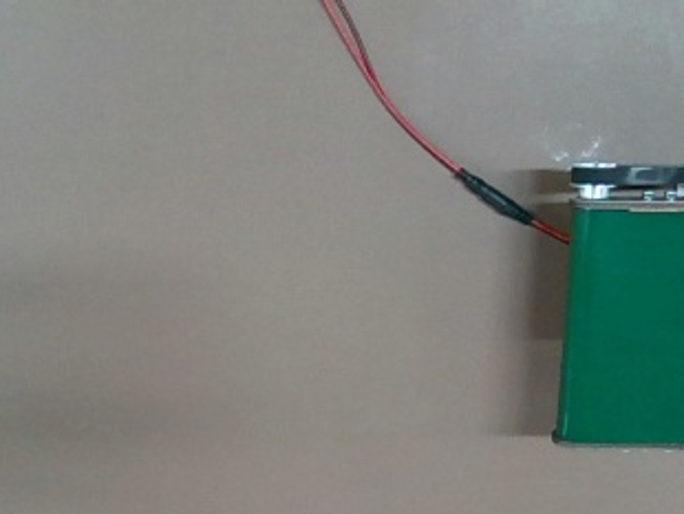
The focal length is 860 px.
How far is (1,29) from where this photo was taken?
56.3cm

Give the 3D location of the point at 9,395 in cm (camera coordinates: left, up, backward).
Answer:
(24.1, -10.1, -60.5)

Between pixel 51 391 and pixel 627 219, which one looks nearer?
pixel 627 219

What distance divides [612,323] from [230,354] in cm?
25.8

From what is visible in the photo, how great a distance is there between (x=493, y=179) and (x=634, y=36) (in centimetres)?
12.7

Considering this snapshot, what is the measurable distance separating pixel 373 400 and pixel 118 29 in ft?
1.003

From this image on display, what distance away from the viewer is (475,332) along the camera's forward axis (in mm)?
604

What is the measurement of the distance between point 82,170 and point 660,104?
1.272 ft

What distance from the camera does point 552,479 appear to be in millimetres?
624

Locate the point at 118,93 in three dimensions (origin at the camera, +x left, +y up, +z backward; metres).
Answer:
(0.149, 0.107, -0.571)

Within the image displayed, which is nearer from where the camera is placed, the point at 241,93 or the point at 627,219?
the point at 627,219

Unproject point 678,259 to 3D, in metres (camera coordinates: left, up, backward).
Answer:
(-0.204, -0.002, -0.526)

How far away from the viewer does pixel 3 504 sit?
620 millimetres

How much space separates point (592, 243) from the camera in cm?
52.5

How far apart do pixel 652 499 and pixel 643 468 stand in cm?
2.6

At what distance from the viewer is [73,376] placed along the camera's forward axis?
1.979ft

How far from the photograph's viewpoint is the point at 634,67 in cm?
57.6

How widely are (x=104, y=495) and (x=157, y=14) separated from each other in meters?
0.344

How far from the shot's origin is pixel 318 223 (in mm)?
589

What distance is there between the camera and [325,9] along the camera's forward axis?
1.855 ft

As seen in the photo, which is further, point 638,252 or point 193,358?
point 193,358
